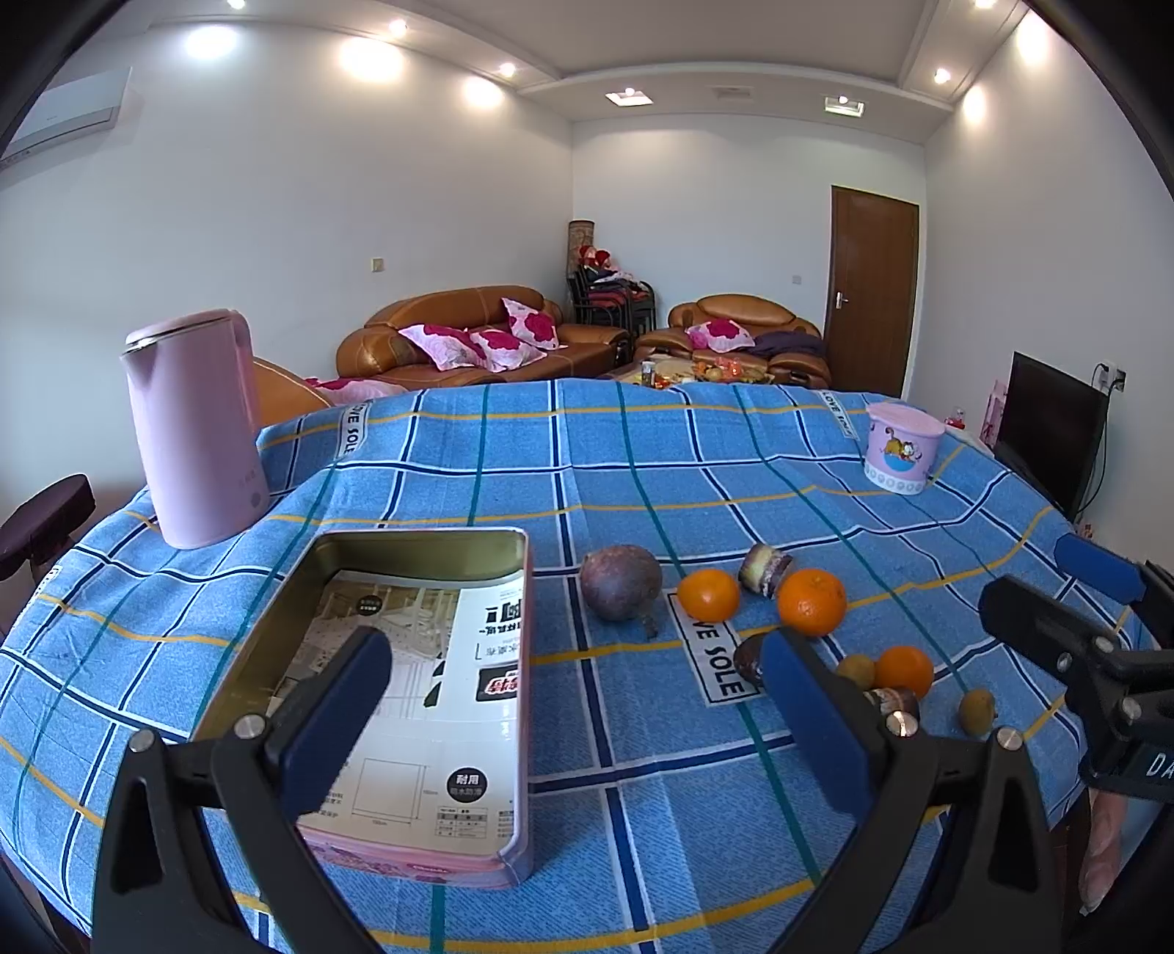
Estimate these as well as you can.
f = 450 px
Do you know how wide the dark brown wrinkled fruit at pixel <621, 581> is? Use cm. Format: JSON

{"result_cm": 4.6}

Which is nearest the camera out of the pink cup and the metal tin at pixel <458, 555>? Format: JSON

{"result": "metal tin"}

